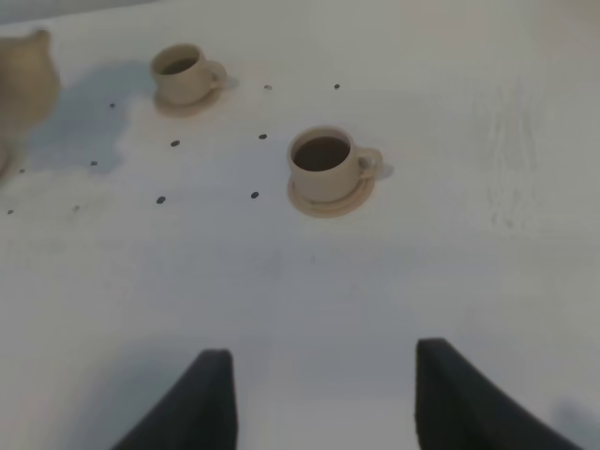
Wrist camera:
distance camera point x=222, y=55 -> about 26 in
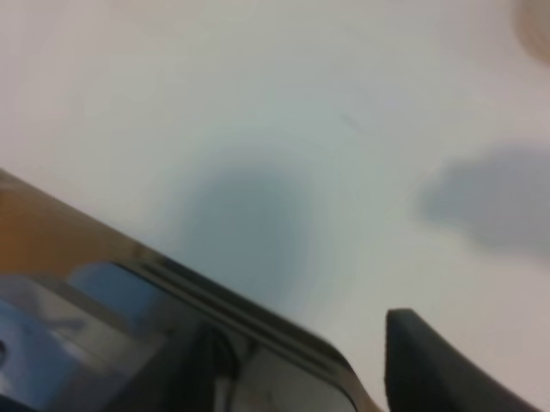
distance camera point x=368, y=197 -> about 13 in
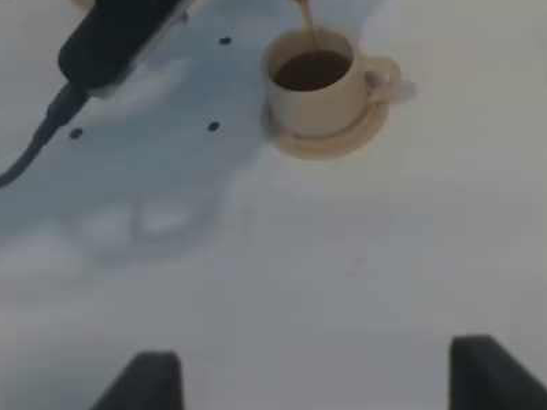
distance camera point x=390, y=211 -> about 17 in
